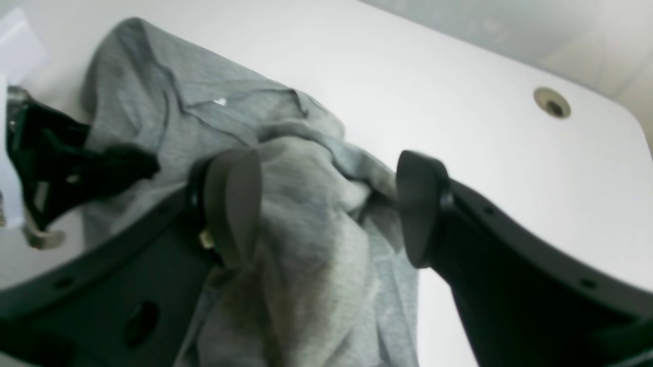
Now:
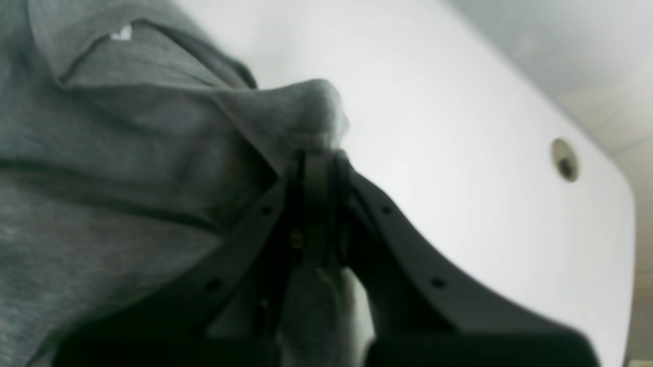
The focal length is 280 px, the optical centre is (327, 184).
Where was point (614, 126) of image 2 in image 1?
[592, 64]
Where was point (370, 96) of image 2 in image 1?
[353, 83]
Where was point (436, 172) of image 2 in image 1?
[422, 127]
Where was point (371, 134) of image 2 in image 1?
[360, 109]
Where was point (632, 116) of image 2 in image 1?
[603, 50]
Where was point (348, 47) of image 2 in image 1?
[328, 54]
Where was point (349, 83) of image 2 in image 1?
[335, 77]
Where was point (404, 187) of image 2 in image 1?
[396, 142]
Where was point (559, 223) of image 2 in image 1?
[557, 153]
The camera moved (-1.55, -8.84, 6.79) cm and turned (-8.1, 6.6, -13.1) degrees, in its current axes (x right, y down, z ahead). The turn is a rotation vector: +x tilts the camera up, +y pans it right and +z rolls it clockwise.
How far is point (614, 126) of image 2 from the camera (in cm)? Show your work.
Same point in image 1: (592, 64)
Lens distortion: small
With the camera's turn undone = (592, 64) rotated by (8.1, -6.6, 13.1) degrees = (571, 88)
Disparity in x = 571 - 614 = -43 px
Pixels from centre = 571 - 327 = 244 px
Depth = (focal length * move right - pixels from centre * move ahead) / disparity = (280 * (-1.55) - 244 * 6.79) / (-43) = (-434 - 1656.76) / (-43) = -2090.76 / (-43) = 48.6 cm
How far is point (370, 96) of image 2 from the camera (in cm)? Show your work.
Same point in image 1: (353, 83)
Lens distortion: small
With the camera's turn undone = (353, 83) rotated by (8.1, -6.6, 13.1) degrees = (350, 43)
Disparity in y = 43 - 96 = -53 px
Pixels from centre = 43 - 184 = -141 px
Depth = (focal length * move down - pixels from centre * move ahead) / disparity = (280 * (-8.84) - (-141) * 6.79) / (-53) = (-2475.2 - (-957.39)) / (-53) = -1517.81 / (-53) = 28.6 cm
